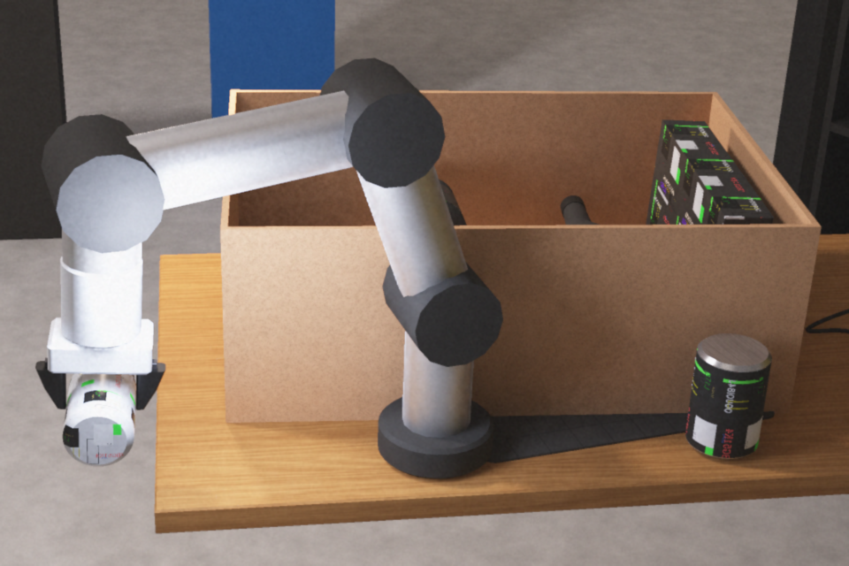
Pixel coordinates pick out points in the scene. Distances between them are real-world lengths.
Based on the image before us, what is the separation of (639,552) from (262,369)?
1198mm

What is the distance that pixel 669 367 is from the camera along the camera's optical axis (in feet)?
5.15

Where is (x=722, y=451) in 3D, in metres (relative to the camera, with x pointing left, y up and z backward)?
(-0.301, -0.170, -1.509)

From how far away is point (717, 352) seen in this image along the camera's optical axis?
1.49 m

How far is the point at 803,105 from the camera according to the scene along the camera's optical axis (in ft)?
10.20

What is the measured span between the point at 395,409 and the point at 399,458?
0.06 metres

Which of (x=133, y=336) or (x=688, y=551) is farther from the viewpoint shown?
(x=688, y=551)

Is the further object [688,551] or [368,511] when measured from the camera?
[688,551]

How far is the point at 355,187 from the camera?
6.141 ft

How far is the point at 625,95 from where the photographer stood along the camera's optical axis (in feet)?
6.07

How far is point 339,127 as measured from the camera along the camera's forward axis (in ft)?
4.23

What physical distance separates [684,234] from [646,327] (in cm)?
10.9

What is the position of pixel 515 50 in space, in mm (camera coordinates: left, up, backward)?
(-299, 765, -4942)

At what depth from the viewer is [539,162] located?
73.97 inches

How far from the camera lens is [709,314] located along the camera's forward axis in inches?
60.80

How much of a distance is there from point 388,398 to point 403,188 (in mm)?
301

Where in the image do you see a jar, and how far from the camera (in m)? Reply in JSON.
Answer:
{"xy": [100, 417], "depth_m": 1.306}

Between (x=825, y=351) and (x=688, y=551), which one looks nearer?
(x=825, y=351)
